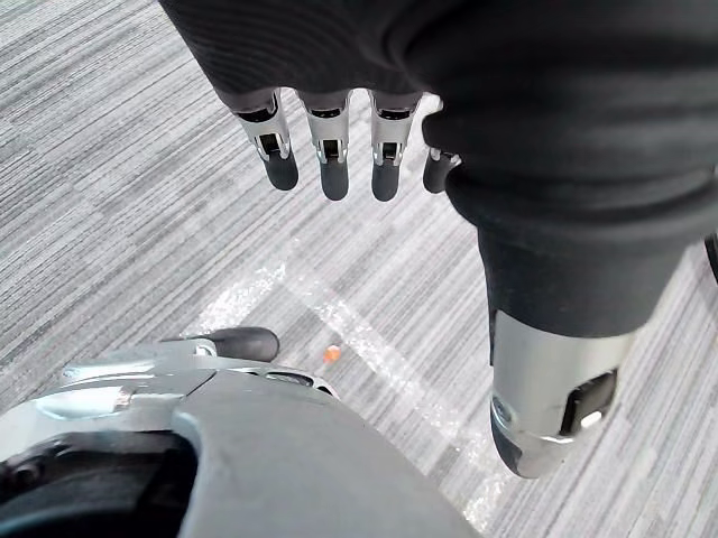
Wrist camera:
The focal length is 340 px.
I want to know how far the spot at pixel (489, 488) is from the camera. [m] Around 0.635 m.
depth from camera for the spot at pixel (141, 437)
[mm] Around 98 mm.
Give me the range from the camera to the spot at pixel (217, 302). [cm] Around 55.5 cm.
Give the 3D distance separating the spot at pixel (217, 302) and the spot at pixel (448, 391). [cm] Around 44.2 cm.
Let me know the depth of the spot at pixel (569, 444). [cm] Around 8.6 cm.
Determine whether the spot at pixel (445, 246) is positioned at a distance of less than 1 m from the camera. Yes.
